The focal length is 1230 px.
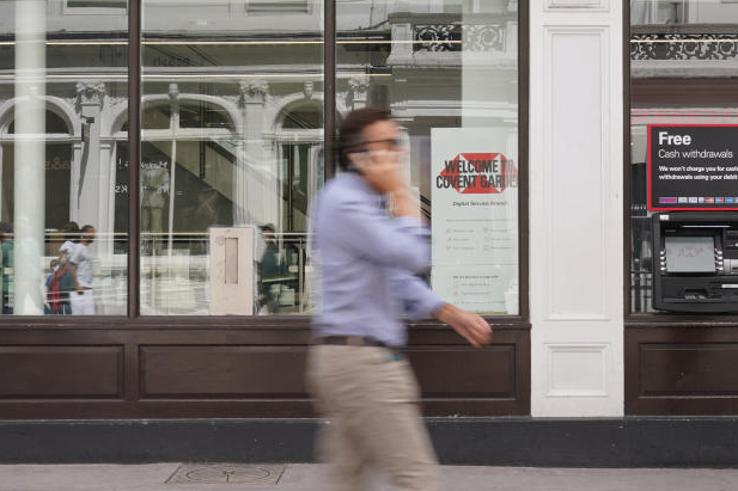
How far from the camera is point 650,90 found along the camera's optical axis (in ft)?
29.3

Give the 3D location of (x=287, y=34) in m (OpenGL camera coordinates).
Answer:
(-0.60, 1.58, -9.23)

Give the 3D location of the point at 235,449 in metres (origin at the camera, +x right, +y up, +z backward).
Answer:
(-0.94, -1.46, -8.92)

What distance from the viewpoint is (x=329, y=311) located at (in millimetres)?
4802

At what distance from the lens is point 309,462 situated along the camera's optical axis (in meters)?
8.85

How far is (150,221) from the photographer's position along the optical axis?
9.34 metres

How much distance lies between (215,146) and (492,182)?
6.88 feet

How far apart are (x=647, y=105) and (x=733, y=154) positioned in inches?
28.8

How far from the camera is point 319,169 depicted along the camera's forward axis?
367 inches

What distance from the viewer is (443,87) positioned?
9209 millimetres

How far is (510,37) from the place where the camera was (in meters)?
9.10

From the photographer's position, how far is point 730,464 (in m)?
8.61

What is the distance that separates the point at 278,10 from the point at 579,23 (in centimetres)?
225

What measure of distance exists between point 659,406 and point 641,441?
30cm

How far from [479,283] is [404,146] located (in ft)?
3.82

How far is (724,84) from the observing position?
29.2 ft

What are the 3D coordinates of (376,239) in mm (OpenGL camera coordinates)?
(29, 23, -4684)

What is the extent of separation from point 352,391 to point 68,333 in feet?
16.1
